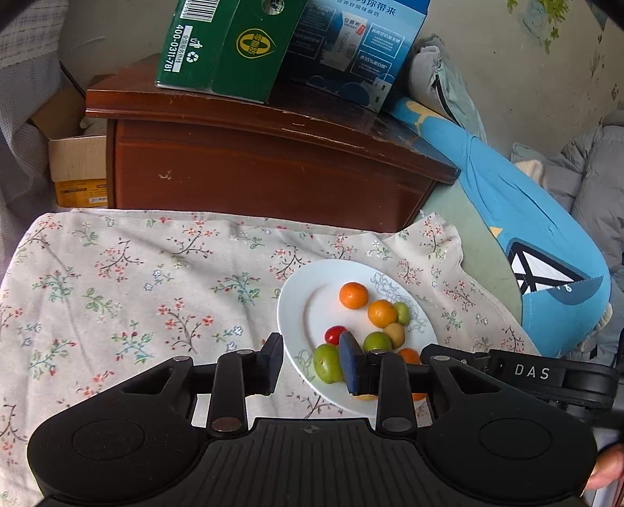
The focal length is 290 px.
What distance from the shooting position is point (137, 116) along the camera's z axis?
20.8 centimetres

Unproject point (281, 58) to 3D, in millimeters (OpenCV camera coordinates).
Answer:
(-29, -194, 216)

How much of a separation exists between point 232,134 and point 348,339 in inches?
9.53

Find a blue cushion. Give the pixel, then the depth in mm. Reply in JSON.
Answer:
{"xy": [527, 234], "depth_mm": 297}

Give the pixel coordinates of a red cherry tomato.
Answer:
(334,334)

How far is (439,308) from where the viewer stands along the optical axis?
1.314ft

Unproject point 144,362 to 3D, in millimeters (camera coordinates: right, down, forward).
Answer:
(-144, 79, 208)

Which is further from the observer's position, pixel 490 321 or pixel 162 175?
pixel 490 321

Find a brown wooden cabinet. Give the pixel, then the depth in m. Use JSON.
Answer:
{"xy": [265, 168], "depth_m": 0.317}

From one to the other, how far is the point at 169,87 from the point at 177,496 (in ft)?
0.96

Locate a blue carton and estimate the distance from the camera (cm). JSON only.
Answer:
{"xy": [351, 43], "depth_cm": 40.3}

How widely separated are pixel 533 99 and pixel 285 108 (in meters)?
1.10

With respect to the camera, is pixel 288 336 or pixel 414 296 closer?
pixel 288 336

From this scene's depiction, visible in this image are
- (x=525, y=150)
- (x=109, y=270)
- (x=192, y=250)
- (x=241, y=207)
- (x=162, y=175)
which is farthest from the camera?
(x=525, y=150)

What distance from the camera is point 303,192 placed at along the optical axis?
1.181 ft

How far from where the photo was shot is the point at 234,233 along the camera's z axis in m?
0.34

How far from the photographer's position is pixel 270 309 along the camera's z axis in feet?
0.98

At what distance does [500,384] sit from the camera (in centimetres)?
7.0

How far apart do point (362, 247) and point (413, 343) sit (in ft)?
0.55

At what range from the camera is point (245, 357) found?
103 millimetres

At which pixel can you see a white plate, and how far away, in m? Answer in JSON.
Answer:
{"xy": [308, 312], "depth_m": 0.308}

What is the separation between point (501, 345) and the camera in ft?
1.05

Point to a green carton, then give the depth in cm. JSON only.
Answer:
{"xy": [226, 43], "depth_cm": 19.2}
